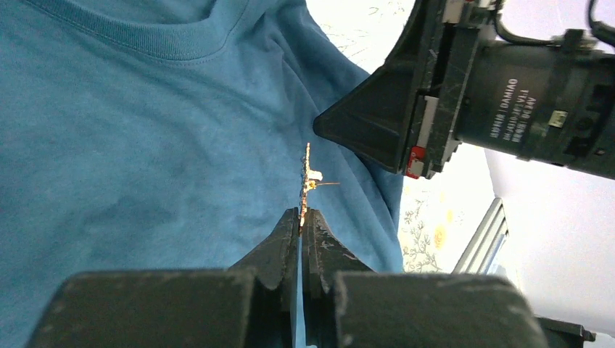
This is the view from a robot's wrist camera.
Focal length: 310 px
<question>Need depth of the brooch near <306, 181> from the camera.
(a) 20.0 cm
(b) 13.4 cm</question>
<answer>b</answer>
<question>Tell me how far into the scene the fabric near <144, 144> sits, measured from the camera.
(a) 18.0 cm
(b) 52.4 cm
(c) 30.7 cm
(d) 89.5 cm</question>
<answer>a</answer>
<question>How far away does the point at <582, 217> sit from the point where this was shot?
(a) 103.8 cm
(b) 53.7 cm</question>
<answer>b</answer>
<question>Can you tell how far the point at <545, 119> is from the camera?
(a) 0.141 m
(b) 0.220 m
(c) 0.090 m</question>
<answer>a</answer>
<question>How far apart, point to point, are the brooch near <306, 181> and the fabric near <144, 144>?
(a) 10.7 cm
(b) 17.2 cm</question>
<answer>a</answer>
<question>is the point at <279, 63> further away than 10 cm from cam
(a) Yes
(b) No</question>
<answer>a</answer>
